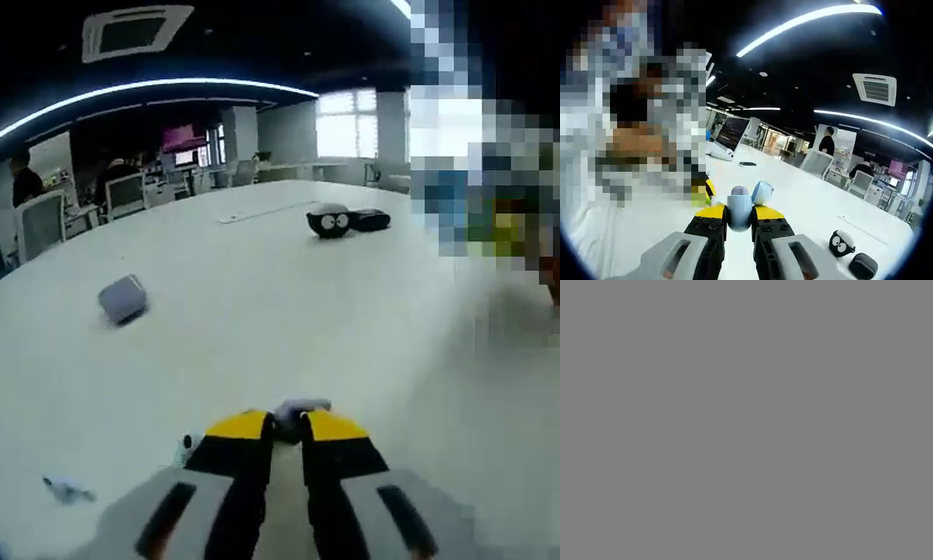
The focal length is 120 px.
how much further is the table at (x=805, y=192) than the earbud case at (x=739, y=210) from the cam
39.9 centimeters.
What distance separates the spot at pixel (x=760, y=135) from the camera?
538.2 centimeters.
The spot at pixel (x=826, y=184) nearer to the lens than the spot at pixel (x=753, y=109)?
Yes.
